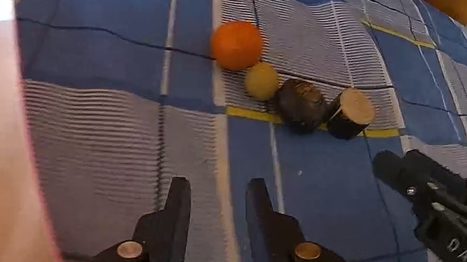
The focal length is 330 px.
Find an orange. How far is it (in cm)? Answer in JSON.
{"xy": [238, 41], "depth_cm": 23.0}
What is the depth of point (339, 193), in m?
0.216
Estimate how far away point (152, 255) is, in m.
0.078
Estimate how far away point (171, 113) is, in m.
0.210
